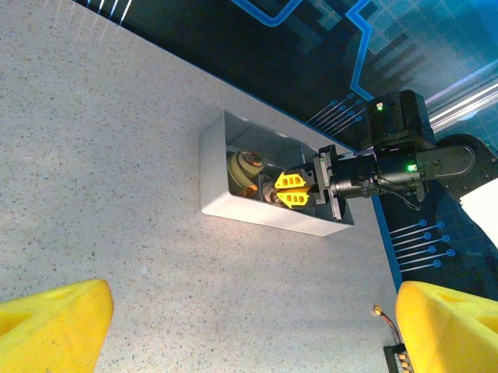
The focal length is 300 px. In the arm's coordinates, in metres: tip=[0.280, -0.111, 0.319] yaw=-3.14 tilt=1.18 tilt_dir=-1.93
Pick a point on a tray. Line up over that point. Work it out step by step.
Tray: pixel (249, 210)
Where the gripper would land: (50, 352)
Gap right in the picture ≈ 0.203 m
Gap up in the picture ≈ 0.207 m
Picture right, in the arm's axes = (cos(yaw), sin(yaw)) = (cos(-3.14), sin(-3.14)) = (-1.000, -0.002)
Picture up, in the arm's axes = (-sin(yaw), cos(yaw)) = (0.002, -1.000)
Move = gap right × picture right + gap up × picture up = 0.203 × (-1.000, -0.002) + 0.207 × (0.002, -1.000) = (-0.203, -0.207) m
Goal = tip + move = (0.280, -0.111) + (-0.203, -0.207) = (0.077, -0.318) m
Length of the move = √((-0.203)² + (-0.207)²) = 0.290 m
Lined up already (within 0.02 m)? 0.290 ≥ 0.02, so no
